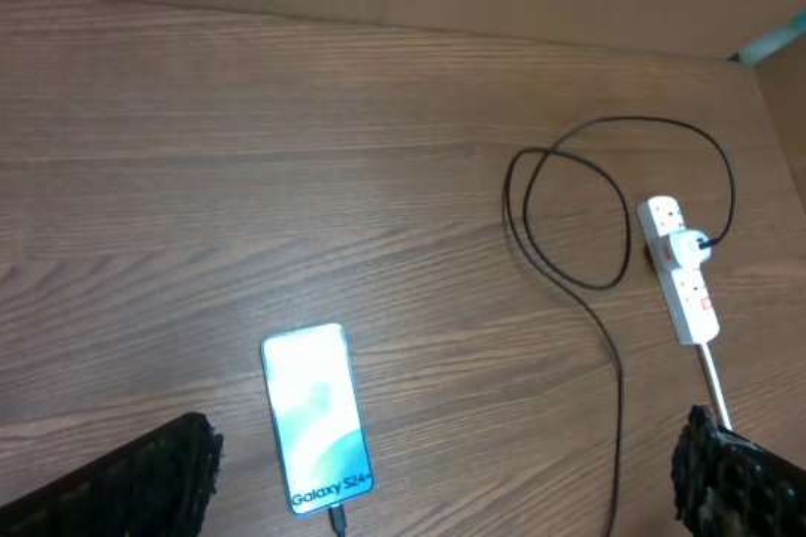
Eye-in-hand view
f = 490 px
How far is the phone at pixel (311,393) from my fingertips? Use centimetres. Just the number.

38.0

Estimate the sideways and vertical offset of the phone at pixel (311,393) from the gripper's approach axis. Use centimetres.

left: 13.0, down: 22.5

